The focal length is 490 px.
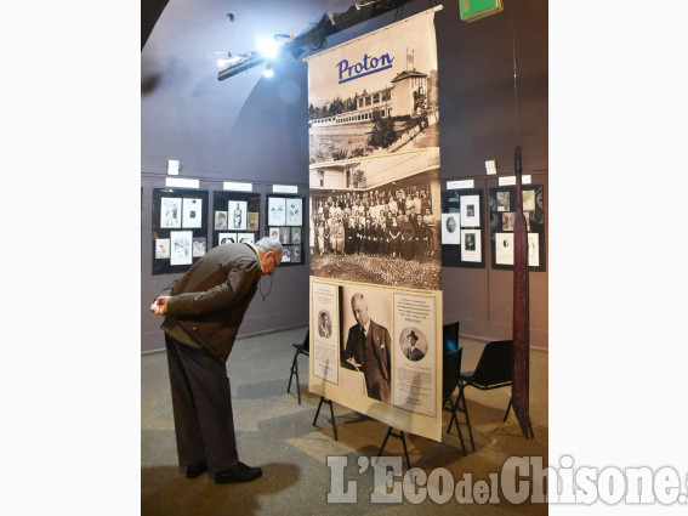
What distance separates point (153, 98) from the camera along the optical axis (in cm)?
616

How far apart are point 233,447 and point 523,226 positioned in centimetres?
220

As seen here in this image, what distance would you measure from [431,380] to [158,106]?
16.9ft

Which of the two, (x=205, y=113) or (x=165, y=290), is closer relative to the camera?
(x=165, y=290)

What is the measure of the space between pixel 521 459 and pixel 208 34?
591cm

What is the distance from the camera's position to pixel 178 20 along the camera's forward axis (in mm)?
6067

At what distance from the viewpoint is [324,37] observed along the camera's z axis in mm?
5200

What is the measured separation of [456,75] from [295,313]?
4252mm

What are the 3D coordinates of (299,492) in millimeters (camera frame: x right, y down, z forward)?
(-266, 1387, 2928)

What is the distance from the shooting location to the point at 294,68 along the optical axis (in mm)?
7682

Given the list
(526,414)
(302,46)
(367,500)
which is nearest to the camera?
(367,500)

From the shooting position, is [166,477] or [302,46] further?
[302,46]

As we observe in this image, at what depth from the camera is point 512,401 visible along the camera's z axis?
375 cm

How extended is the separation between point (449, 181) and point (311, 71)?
3933 mm

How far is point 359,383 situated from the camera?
3.20m

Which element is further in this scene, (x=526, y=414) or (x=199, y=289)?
(x=526, y=414)

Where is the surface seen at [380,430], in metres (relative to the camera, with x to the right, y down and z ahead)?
(0.29, 1.37, 3.94)

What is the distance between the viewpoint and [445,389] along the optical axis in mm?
3157

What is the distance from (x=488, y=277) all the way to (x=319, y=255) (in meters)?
3.84

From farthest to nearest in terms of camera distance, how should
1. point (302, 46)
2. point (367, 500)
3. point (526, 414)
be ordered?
point (302, 46) → point (526, 414) → point (367, 500)

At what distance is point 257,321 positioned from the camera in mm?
7409

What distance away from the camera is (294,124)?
781cm

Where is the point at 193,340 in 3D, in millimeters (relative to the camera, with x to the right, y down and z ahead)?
(-858, 471, 2822)
